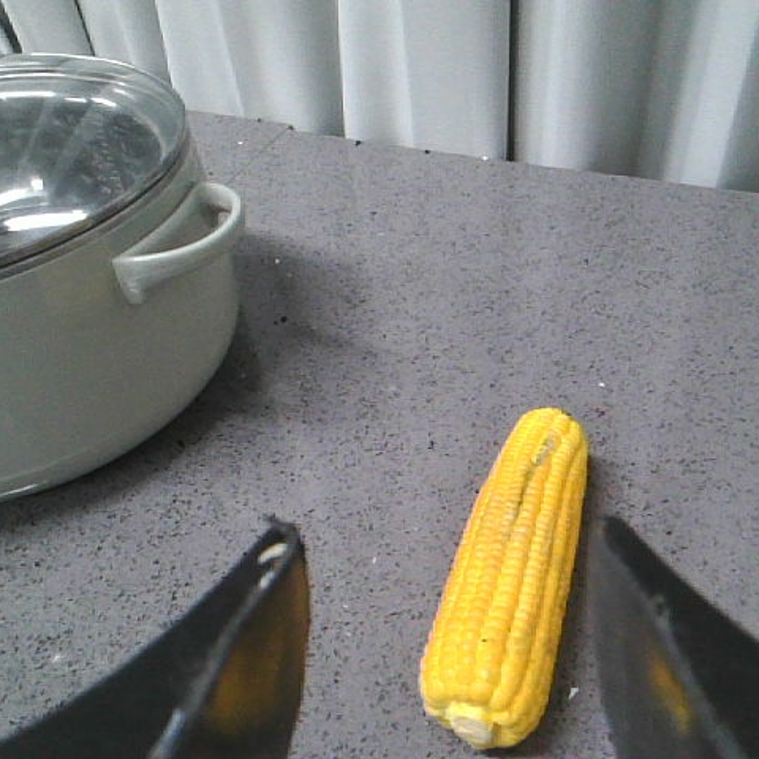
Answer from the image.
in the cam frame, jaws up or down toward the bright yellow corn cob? down
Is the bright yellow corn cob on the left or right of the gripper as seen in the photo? right
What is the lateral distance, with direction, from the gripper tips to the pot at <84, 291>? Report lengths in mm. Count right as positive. -149
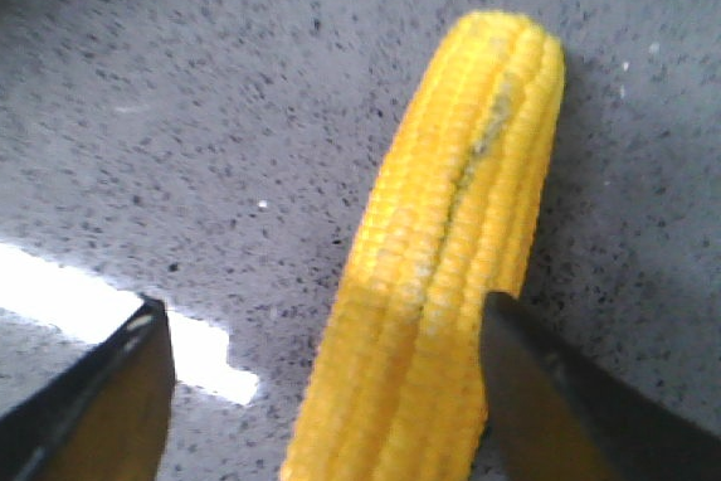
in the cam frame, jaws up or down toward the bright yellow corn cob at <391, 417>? down
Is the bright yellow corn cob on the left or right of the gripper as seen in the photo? right
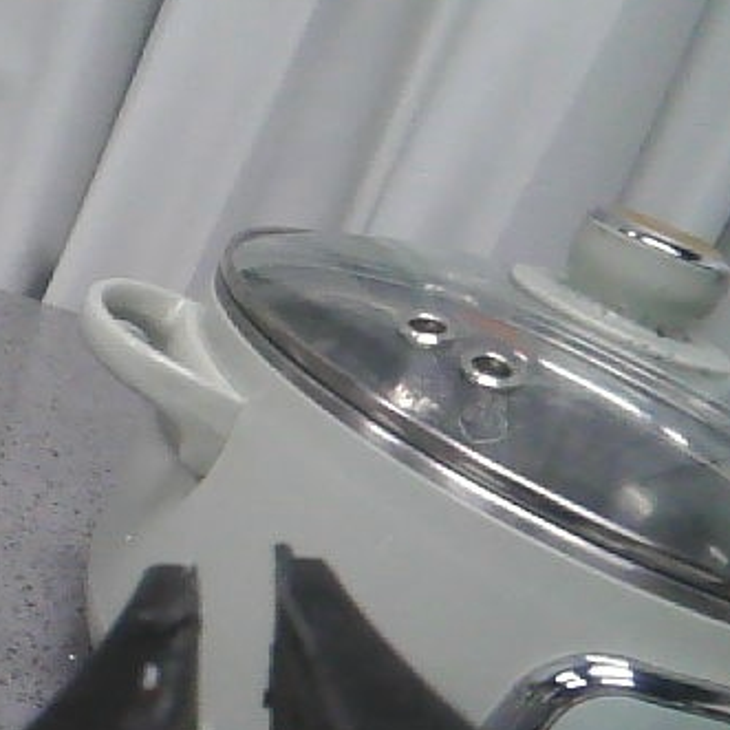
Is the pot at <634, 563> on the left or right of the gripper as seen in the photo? right
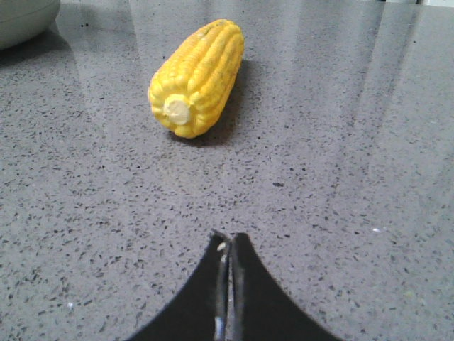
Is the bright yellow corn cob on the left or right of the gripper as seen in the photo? left
